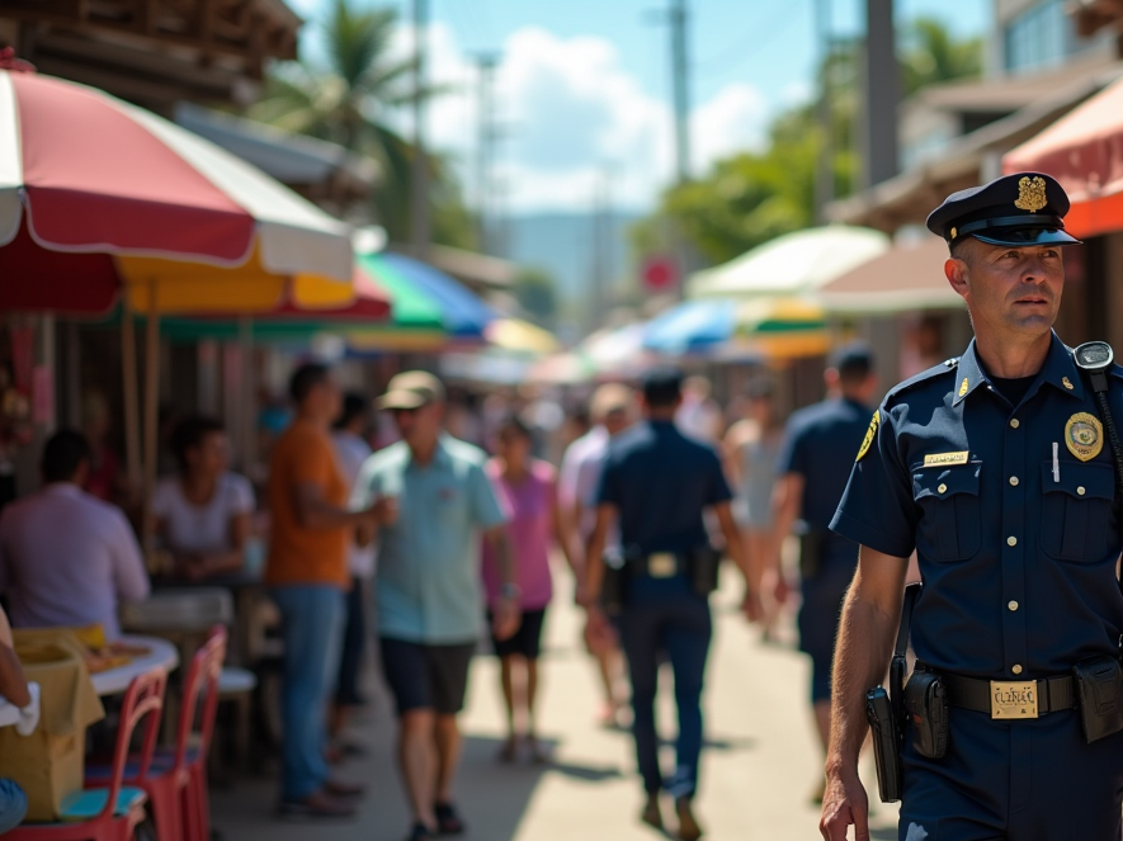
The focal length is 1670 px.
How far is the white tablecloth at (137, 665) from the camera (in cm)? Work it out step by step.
Opposite edges: (92, 684), (175, 646)
Real size ~ 33.9 cm
Size in the image = sqrt((175 - 92)**2 + (684 - 646)**2) = 91 px
Distance = focal length * real size / size in the image = 1670 * 33.9 / 91 = 622.1 cm
